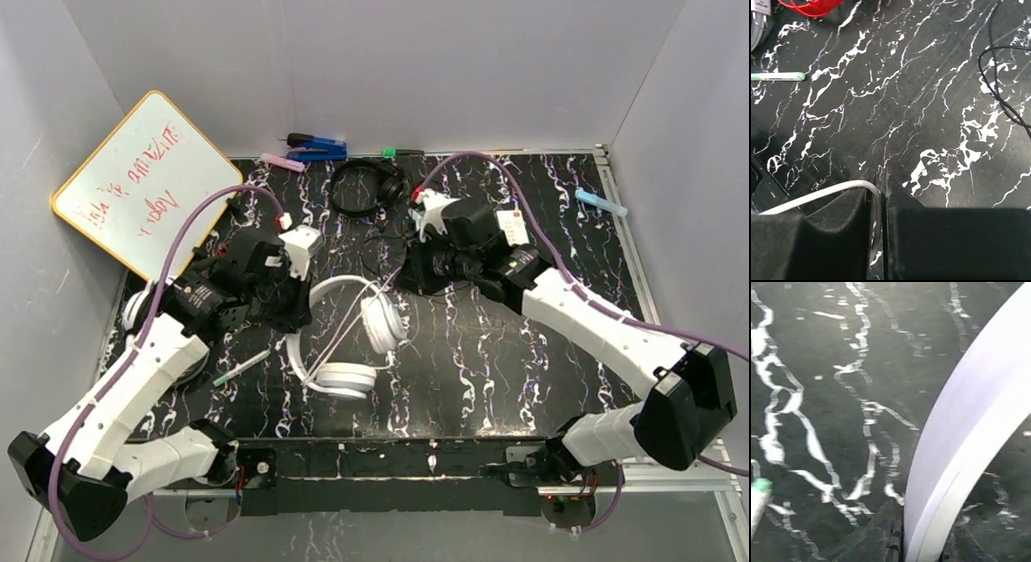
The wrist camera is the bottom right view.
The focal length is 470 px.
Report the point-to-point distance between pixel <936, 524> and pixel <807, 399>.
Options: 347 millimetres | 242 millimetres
242 millimetres
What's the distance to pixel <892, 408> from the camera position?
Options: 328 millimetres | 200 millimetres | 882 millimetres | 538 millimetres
328 millimetres
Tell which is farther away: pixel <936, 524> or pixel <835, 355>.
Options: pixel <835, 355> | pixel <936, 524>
pixel <835, 355>
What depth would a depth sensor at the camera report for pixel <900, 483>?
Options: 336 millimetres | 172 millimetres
336 millimetres
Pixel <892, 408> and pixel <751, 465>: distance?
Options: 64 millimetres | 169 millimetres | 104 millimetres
104 millimetres
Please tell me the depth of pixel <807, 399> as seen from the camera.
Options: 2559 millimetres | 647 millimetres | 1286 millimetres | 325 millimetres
325 millimetres
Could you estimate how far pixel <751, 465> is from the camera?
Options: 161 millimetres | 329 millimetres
329 millimetres
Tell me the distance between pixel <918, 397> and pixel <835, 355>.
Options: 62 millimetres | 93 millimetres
62 millimetres
